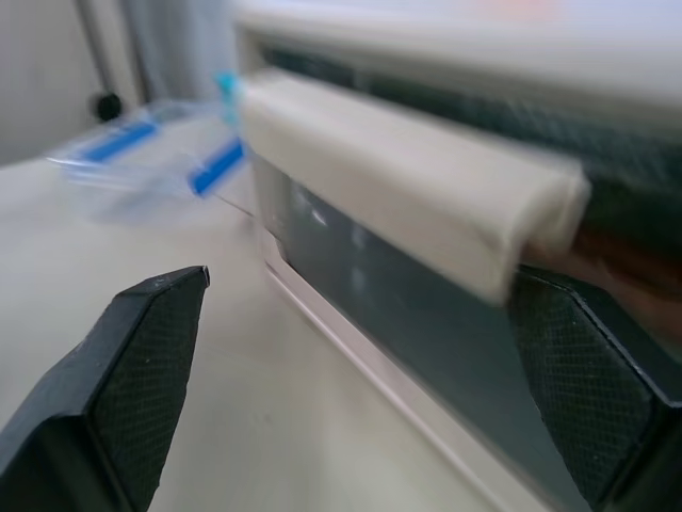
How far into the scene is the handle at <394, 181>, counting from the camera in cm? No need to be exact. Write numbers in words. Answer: Nine centimetres
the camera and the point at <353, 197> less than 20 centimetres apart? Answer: Yes
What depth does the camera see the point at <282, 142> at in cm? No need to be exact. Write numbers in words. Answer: Fourteen centimetres
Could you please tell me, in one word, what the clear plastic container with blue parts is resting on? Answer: Table
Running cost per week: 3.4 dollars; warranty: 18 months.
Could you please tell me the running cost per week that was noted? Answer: 3.4 dollars
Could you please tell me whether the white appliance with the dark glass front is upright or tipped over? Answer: It is upright
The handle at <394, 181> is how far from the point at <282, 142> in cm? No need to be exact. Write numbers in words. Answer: Six centimetres
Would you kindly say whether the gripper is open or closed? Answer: It is open
